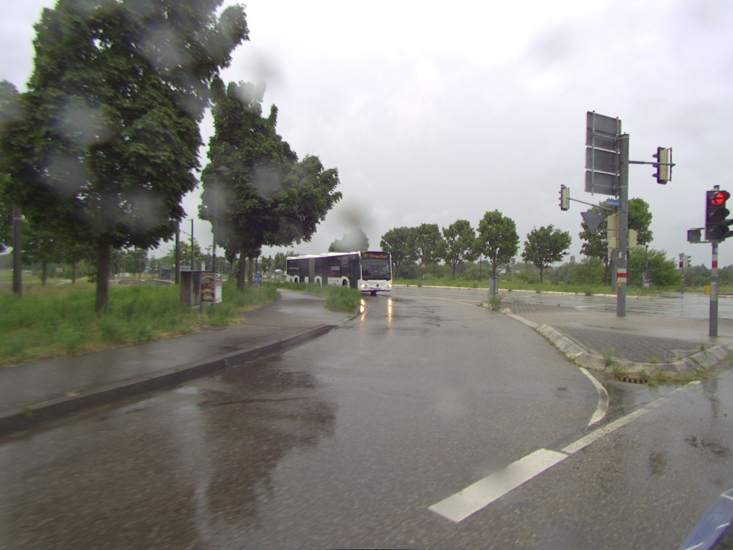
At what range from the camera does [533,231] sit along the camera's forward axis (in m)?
55.3

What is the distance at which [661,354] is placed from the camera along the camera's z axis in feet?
22.6

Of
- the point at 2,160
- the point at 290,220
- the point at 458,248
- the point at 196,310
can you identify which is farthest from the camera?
the point at 458,248

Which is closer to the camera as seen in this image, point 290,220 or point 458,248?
point 290,220

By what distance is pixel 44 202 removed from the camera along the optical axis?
9.98 metres

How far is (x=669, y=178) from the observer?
672 inches

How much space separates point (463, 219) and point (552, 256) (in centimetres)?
1707

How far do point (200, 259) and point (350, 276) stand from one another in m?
41.1

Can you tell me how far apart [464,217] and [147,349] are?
2591 inches

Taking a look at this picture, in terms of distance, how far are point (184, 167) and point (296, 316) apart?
5.48 metres

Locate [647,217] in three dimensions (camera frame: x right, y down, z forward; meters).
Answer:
(27.78, -5.45, 44.72)

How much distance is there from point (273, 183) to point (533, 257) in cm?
4173

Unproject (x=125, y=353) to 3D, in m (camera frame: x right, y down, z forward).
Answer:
(-3.88, 1.22, 7.37)

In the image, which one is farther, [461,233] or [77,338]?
[461,233]

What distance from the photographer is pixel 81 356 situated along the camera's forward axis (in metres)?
7.00

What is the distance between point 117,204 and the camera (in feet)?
33.2

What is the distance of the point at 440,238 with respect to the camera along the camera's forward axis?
7226 centimetres

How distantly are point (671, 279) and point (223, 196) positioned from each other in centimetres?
5148

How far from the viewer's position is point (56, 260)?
37092 millimetres

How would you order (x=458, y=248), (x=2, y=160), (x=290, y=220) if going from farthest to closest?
(x=458, y=248), (x=290, y=220), (x=2, y=160)

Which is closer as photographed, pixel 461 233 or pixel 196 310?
pixel 196 310

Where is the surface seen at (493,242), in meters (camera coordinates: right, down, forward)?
(16.94, -4.17, 60.33)

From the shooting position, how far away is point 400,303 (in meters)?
21.8
